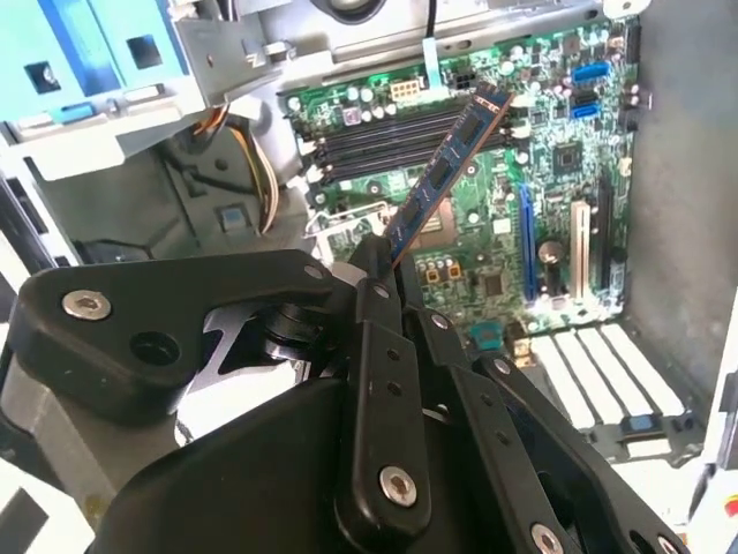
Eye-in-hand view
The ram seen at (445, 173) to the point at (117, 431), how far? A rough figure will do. around 4 inches
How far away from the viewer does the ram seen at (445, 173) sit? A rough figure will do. around 6 inches
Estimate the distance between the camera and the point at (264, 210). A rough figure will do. around 14 inches
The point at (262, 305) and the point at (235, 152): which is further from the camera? the point at (235, 152)
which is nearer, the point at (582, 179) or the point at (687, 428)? the point at (687, 428)
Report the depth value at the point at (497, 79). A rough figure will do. around 12 inches
